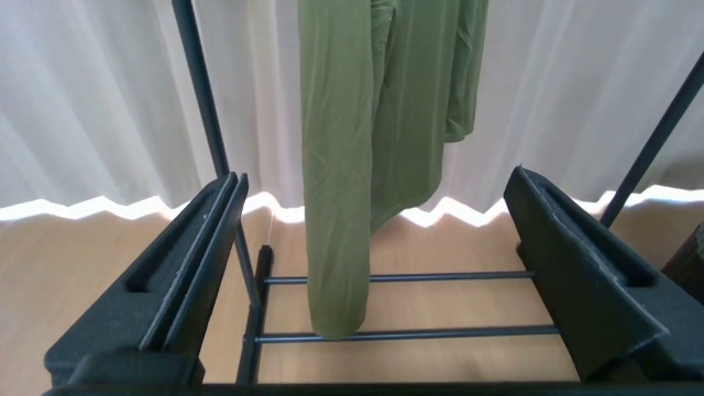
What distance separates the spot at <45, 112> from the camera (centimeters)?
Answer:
84.2cm.
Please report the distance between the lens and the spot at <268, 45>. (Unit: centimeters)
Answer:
75.6cm.
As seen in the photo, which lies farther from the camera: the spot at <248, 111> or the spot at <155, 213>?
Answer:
The spot at <155, 213>.
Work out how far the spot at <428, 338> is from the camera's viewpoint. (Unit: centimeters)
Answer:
78.7cm.
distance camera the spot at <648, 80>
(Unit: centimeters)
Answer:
84.5cm.
